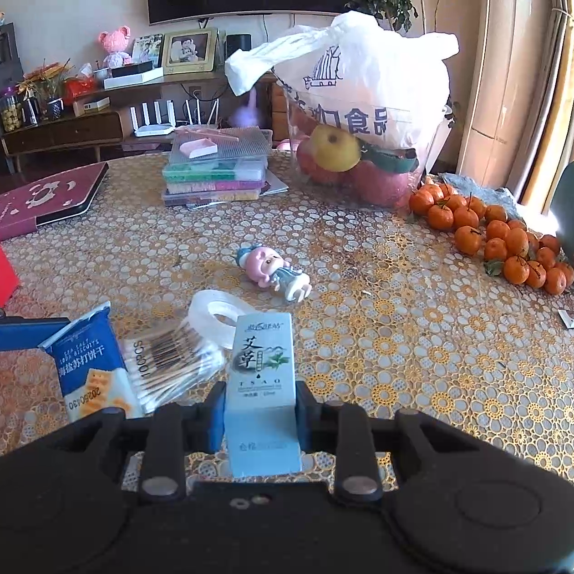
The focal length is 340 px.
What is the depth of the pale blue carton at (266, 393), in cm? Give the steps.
True size ≈ 2.7 cm
Edges: (225, 396), (296, 391)
Apparent size = √((296 − 225)² + (396 − 391)²) = 71 px
Distance = focal length × true size ÷ apparent size = 340 × 2.7 ÷ 71 = 12.9 cm
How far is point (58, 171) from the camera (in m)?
1.783
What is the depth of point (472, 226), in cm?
36.3
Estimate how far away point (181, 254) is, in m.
0.350
